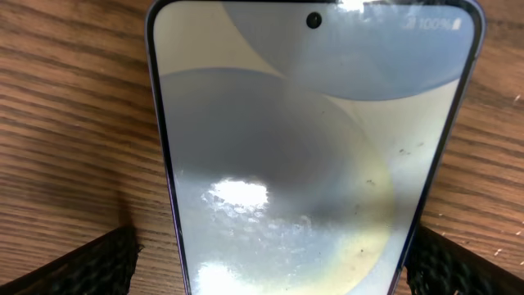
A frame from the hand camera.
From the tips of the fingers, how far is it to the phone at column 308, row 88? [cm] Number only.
5.8
